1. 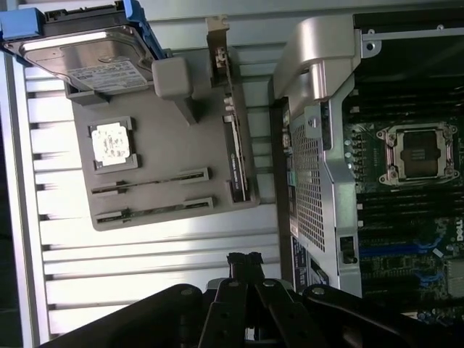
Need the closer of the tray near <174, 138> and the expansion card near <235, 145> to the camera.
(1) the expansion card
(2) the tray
(1) the expansion card
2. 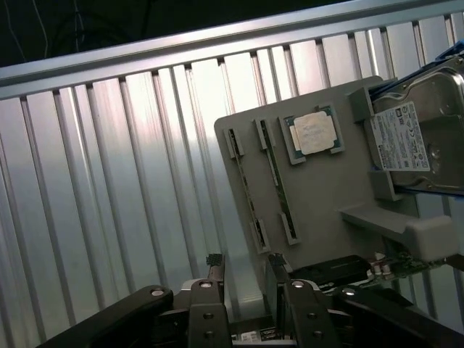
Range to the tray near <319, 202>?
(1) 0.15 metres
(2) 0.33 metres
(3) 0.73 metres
(2) 0.33 metres
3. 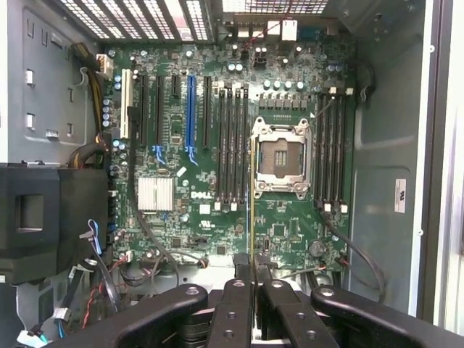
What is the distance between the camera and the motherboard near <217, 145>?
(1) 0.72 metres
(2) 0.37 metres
(2) 0.37 metres
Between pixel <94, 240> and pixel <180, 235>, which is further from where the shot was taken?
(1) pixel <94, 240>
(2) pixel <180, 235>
(2) pixel <180, 235>
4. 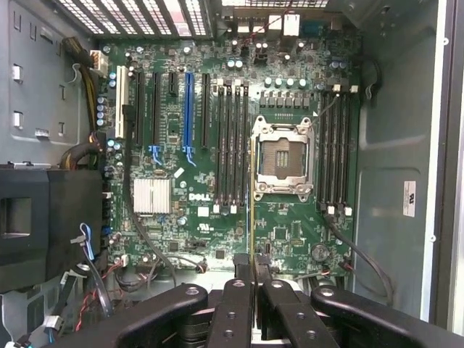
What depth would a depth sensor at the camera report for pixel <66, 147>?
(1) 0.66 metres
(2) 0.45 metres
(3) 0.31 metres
(3) 0.31 metres
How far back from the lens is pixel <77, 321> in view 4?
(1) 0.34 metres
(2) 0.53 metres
(1) 0.34 metres
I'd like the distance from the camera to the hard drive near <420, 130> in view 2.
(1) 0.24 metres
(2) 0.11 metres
(1) 0.24 metres
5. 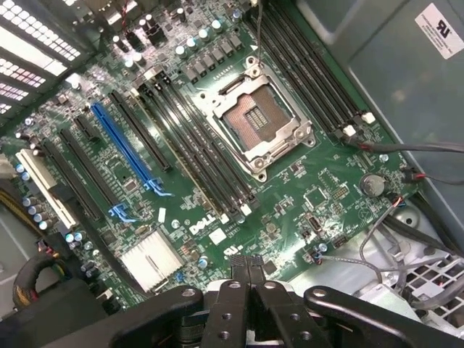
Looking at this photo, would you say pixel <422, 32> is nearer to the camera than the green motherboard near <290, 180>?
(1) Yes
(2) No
(1) Yes
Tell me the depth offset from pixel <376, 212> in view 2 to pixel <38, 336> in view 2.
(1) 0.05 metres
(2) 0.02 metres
(1) 0.05 metres
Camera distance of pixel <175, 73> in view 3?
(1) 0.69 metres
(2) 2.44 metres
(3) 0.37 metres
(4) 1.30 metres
(3) 0.37 metres
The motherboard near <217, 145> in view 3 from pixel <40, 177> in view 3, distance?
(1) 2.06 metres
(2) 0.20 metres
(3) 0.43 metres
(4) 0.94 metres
(2) 0.20 metres
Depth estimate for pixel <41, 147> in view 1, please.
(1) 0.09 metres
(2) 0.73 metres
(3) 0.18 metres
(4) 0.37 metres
(4) 0.37 metres
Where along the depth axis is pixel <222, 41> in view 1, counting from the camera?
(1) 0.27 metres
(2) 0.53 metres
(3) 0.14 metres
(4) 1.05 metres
(1) 0.27 metres
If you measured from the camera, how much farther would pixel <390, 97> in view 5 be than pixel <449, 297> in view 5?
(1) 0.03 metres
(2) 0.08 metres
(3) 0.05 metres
(3) 0.05 metres
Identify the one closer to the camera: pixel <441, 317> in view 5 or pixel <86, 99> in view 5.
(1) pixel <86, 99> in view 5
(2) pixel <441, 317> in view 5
(2) pixel <441, 317> in view 5
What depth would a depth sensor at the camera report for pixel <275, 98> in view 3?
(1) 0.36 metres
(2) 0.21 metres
(1) 0.36 metres
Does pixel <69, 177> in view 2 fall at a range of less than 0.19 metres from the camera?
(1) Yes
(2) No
(2) No
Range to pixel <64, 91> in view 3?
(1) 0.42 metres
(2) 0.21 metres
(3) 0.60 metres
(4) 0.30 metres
(4) 0.30 metres
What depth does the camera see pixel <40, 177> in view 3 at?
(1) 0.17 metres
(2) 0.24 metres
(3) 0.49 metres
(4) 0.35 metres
(2) 0.24 metres
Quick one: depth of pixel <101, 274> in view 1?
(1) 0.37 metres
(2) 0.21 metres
(1) 0.37 metres
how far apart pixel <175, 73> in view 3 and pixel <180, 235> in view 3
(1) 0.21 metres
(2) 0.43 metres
(1) 0.21 metres
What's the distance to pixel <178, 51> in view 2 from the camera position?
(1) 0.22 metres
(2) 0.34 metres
(2) 0.34 metres
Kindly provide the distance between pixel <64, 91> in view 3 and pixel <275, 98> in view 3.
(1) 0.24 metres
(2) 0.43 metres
(1) 0.24 metres
